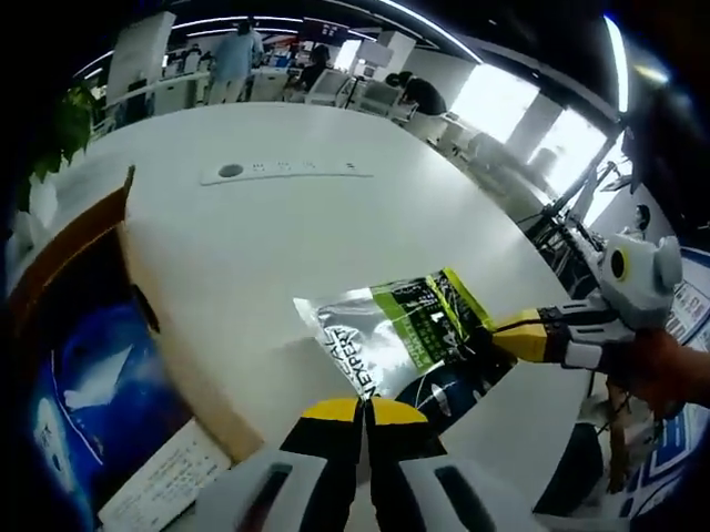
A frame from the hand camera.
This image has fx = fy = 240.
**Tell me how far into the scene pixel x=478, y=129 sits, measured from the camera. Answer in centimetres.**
323.6 cm

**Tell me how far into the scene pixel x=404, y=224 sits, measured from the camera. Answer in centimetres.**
32.7 cm

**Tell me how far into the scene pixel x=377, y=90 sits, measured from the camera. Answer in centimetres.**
201.6 cm

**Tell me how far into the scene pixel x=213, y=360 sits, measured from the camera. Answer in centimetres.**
14.2 cm

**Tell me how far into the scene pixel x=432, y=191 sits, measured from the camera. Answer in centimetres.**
44.8 cm

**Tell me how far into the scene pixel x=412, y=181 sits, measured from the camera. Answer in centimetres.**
44.3 cm

